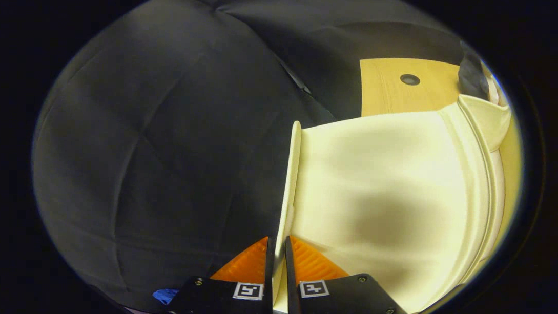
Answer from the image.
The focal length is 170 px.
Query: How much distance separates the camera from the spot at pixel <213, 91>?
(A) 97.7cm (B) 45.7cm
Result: B
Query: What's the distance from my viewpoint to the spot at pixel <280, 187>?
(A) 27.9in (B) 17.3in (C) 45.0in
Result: A
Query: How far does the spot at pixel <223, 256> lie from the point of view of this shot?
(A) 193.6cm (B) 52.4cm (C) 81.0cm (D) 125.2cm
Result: B
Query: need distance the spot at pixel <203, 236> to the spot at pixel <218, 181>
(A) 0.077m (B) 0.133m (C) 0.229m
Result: C
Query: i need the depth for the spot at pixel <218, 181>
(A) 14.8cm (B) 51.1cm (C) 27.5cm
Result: B
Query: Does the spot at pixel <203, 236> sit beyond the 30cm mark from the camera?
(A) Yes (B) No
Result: A
